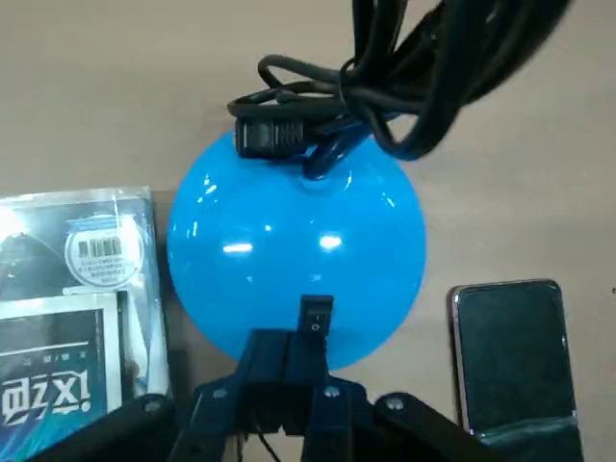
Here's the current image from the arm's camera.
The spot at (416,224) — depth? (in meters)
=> 0.209 m
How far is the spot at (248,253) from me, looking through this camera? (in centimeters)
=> 18.8 cm
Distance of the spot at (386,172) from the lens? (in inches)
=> 8.1 in
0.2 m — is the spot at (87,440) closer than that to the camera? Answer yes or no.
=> yes
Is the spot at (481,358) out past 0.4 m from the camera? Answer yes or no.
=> no
